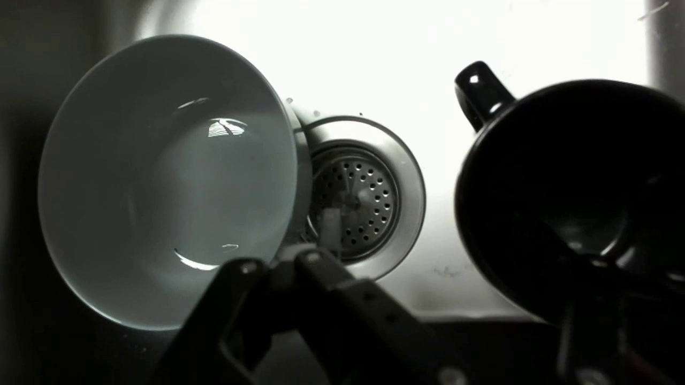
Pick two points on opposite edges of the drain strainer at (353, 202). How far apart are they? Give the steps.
True span ≈ 7.9 cm
Opposite edges: (349, 259), (358, 148)
Apparent span = √((358 − 349)² + (259 − 148)²) = 111 px
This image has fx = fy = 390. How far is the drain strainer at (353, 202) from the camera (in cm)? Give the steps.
Distance = focal length × true span ÷ apparent span = 390 × 7.9 ÷ 111 = 27.8 cm
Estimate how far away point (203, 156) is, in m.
0.308
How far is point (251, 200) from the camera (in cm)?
29.5
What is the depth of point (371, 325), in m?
0.085
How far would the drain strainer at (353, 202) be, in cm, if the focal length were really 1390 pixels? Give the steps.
Distance = focal length × true span ÷ apparent span = 1390 × 7.9 ÷ 111 = 98.9 cm
